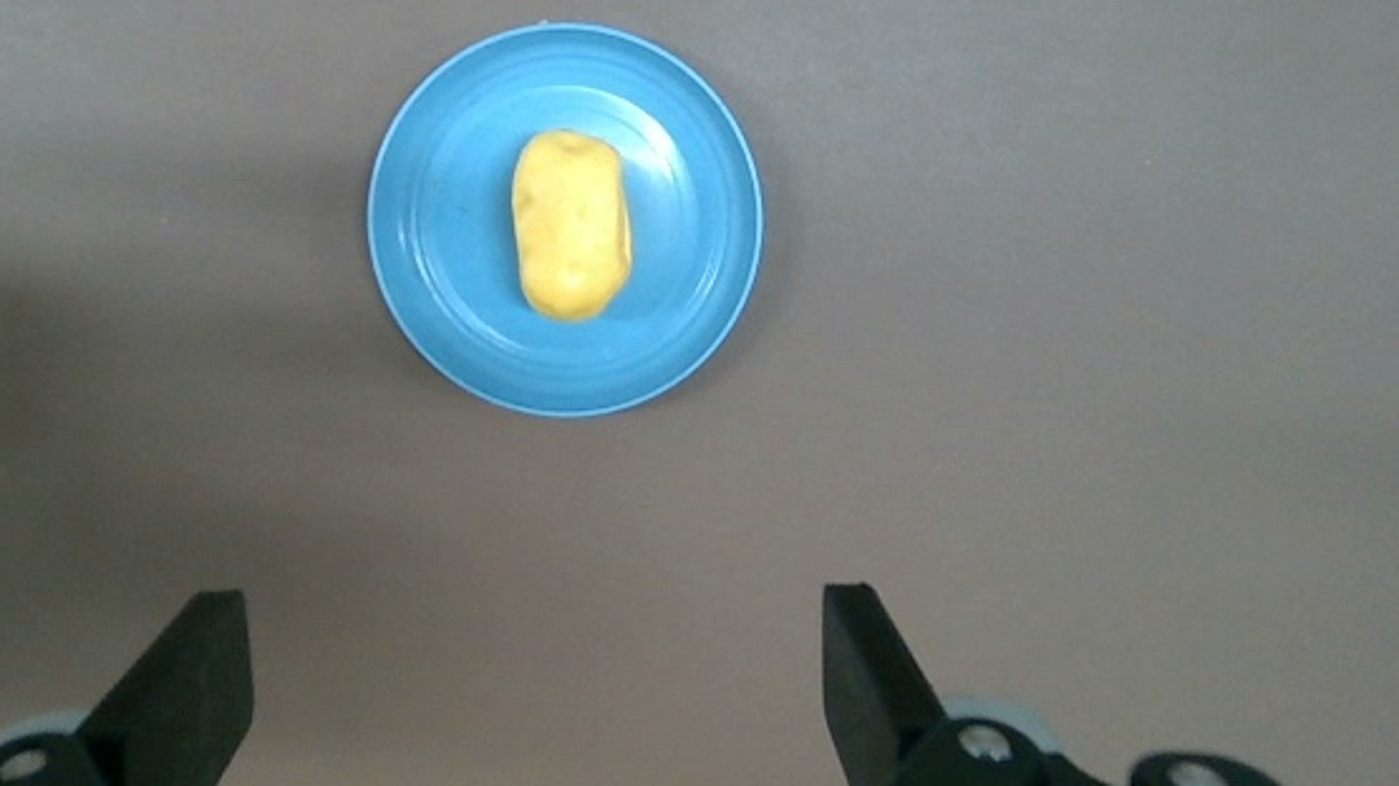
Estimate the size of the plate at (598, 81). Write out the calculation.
Real span ~ 19.8 cm
Edge pixels: (565, 23), (565, 416)
Span in the image = 416 - 23 = 393 px
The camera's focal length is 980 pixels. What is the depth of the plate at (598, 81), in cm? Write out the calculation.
Distance = focal length * real span / span in the image = 980 * 19.8 / 393 = 49.4 cm
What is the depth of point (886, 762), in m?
0.115
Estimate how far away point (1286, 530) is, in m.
0.508
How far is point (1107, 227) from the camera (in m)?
0.494
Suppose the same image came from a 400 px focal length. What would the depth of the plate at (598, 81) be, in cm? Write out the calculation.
Distance = focal length * real span / span in the image = 400 * 19.8 / 393 = 20.2 cm
